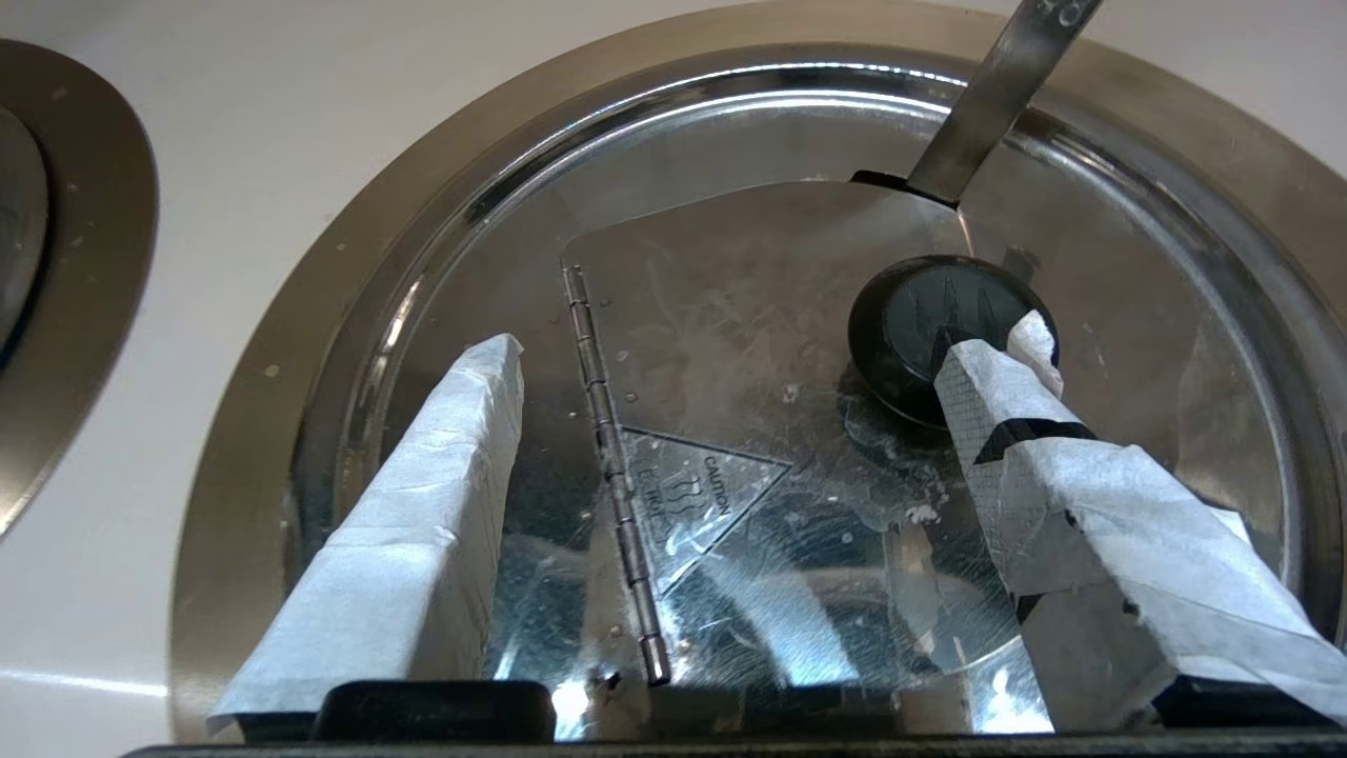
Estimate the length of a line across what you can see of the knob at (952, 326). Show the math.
Real size: about 3.9 cm
Endpoints: (863, 377), (1026, 285)
Size in pixels = sqrt((1026 - 863)^2 + (377 - 285)^2) = 187 px
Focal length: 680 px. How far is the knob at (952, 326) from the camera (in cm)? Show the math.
Distance from the camera = focal length * real size / size in pixels = 680 * 3.9 / 187 = 14.2 cm
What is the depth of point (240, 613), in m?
0.149
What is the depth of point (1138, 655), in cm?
6.5
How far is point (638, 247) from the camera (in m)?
0.187
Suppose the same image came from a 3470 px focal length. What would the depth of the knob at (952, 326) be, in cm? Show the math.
Distance from the camera = focal length * real size / size in pixels = 3470 * 3.9 / 187 = 72.4 cm
